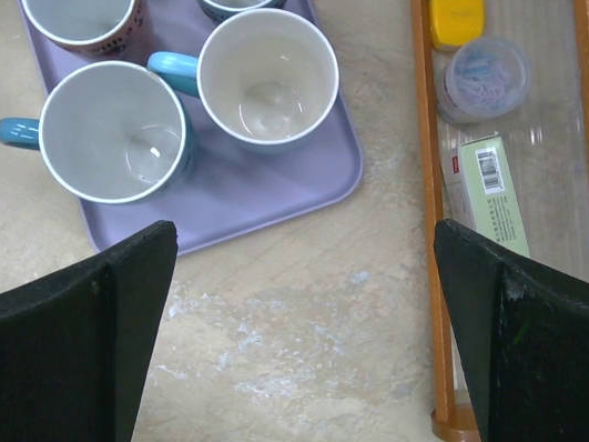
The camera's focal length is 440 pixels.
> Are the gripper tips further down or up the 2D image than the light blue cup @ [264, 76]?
down
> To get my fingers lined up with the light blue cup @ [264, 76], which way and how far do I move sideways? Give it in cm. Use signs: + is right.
-3.2
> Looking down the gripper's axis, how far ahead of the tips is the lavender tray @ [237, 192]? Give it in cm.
13.1
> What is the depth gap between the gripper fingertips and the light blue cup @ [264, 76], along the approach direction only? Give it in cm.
18.8
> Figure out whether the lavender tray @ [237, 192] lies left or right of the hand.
left
